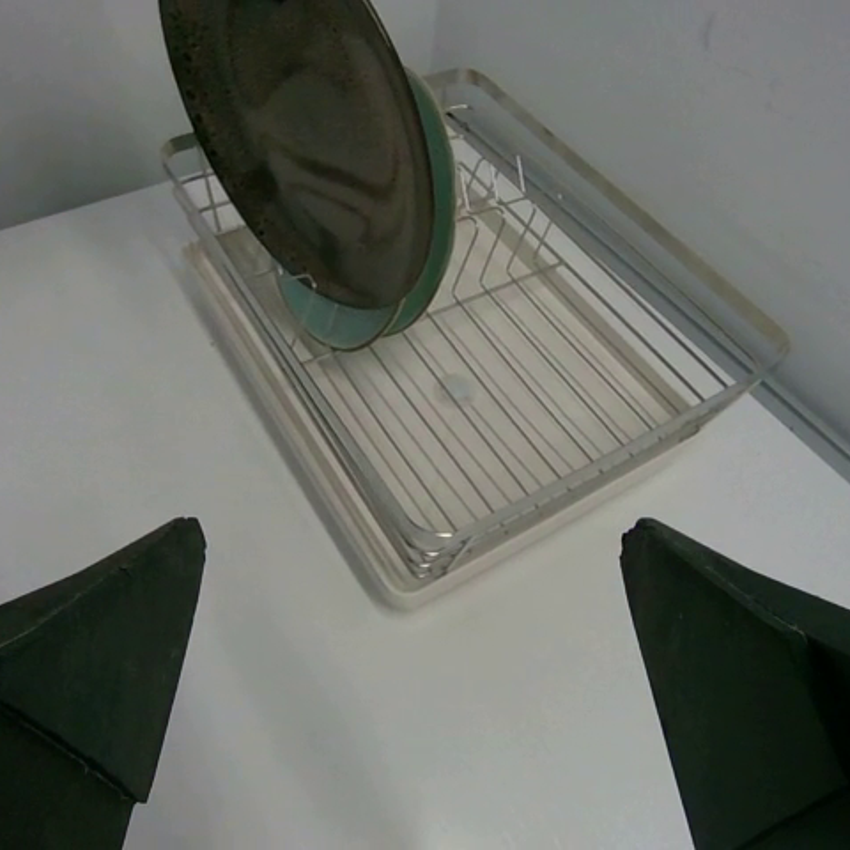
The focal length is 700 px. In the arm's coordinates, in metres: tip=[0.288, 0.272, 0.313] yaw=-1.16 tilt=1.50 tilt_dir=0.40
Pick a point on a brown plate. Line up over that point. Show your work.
Brown plate: pixel (296, 92)
Going straight down, the gripper lands at: (366, 802)
Error right in the image ≈ -0.062 m
Error up in the image ≈ 0.342 m
Image right, in the arm's axes = (cos(yaw), sin(yaw)) = (cos(-1.16), sin(-1.16)) = (0.399, -0.917)
Image up, in the arm's axes = (-sin(yaw), cos(yaw)) = (0.917, 0.399)
Move = error right × image right + error up × image up = -0.062 × (0.399, -0.917) + 0.342 × (0.917, 0.399) = (0.289, 0.193) m
Goal = tip + move = (0.288, 0.272) + (0.289, 0.193) = (0.577, 0.465) m
Length of the move = √(0.289² + 0.193²) = 0.348 m
Lined up before moving (within 0.02 m)? 0.348 ≥ 0.02, so no
